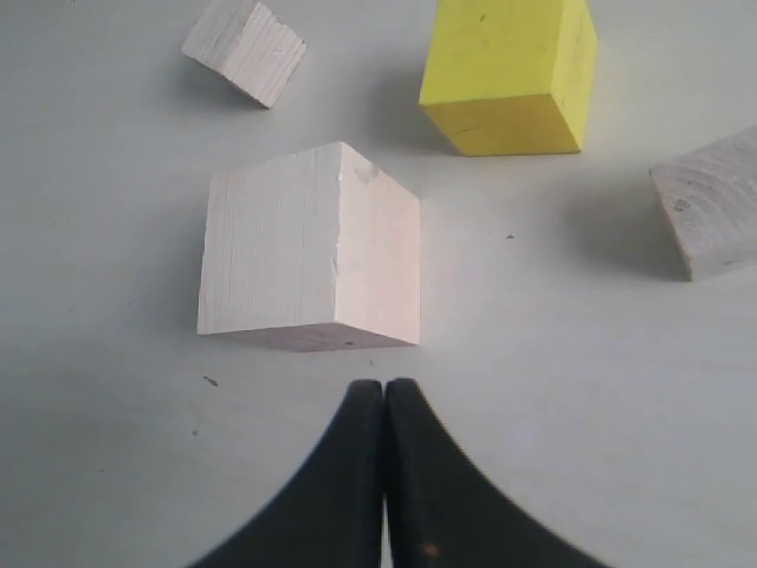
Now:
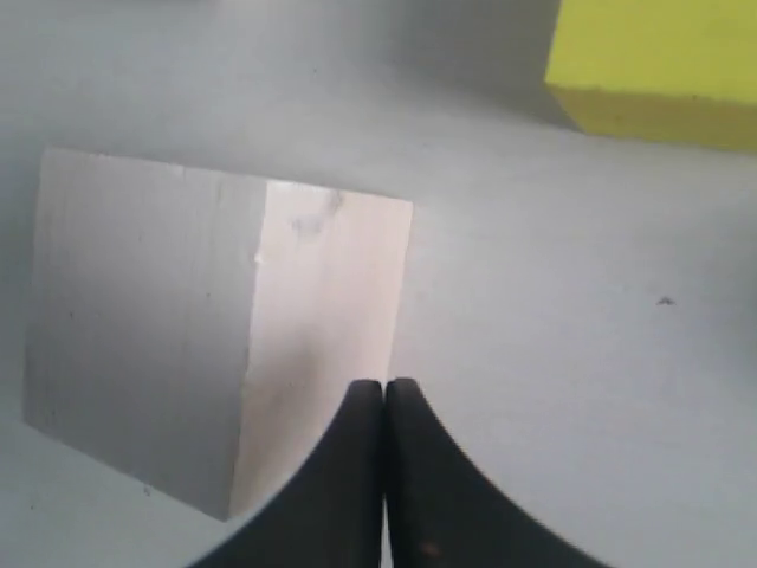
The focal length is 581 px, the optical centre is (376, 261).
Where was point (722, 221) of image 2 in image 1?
[532, 191]
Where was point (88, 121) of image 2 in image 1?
[183, 193]
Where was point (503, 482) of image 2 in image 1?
[429, 358]
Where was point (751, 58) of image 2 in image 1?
[493, 85]
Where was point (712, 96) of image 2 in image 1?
[481, 101]
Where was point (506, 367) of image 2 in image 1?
[430, 289]
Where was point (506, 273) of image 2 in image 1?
[429, 237]
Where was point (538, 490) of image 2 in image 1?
[449, 358]
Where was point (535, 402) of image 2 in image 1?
[446, 306]
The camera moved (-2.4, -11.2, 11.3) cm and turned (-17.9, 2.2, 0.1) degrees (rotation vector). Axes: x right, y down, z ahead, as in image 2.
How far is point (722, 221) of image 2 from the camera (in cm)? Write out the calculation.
Same point in image 1: (532, 191)
Lens distortion: small
With the camera's turn undone = (532, 191) rotated by (17.9, -2.2, -0.1) degrees = (521, -6)
Parallax in y = -6 - 221 = -227 px
Pixels from centre = -6 - 261 = -267 px
Depth = (focal length * move down - pixels from centre * move ahead) / parallax = (581 * (-11.2) - (-267) * 11.3) / (-227) = (-6507.2 - (-3017.1)) / (-227) = -3490.1 / (-227) = 15.4 cm
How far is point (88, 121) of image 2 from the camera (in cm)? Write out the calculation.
Same point in image 1: (183, 193)
Lens distortion: small
With the camera's turn undone = (183, 193) rotated by (17.9, -2.2, -0.1) degrees = (138, -7)
Parallax in y = -7 - 121 = -128 px
Pixels from centre = -7 - 261 = -268 px
Depth = (focal length * move down - pixels from centre * move ahead) / parallax = (581 * (-11.2) - (-268) * 11.3) / (-128) = (-6507.2 - (-3028.4)) / (-128) = -3478.8 / (-128) = 27.2 cm
